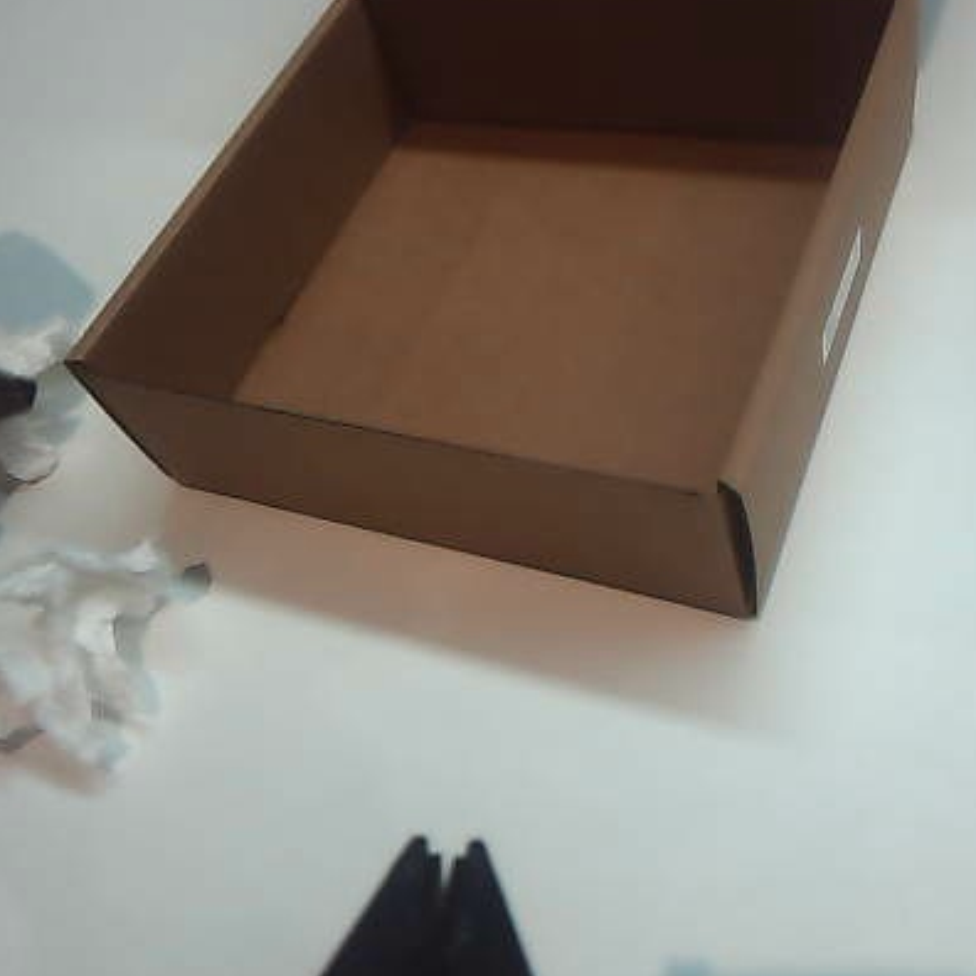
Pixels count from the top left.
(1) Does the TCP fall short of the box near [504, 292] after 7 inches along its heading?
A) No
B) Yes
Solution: B
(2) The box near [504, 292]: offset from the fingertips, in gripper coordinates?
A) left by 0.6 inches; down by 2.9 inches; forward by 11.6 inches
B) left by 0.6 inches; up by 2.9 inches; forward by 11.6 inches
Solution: A
